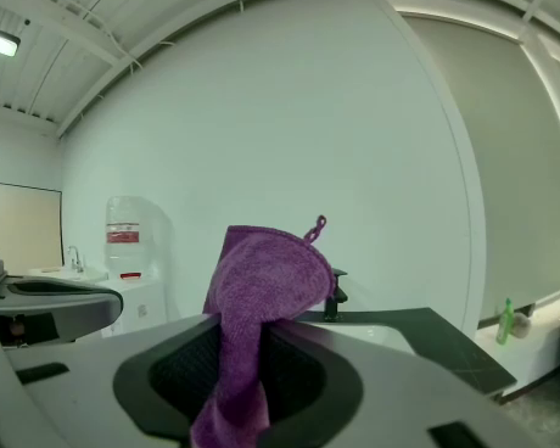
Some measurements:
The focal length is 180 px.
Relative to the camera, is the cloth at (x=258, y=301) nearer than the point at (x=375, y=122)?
yes

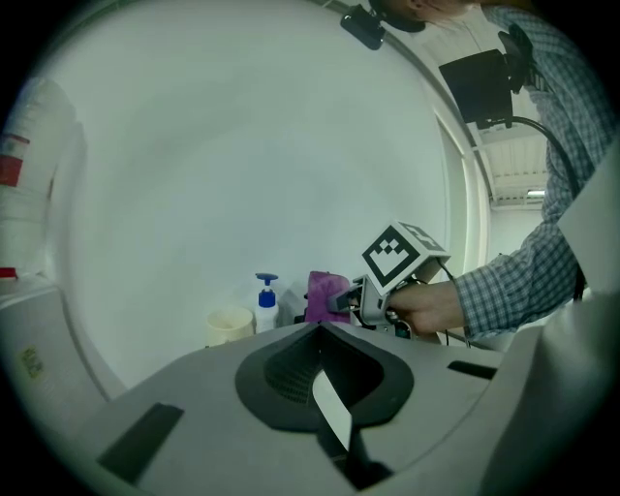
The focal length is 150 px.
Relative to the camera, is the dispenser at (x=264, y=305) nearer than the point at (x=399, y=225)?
no

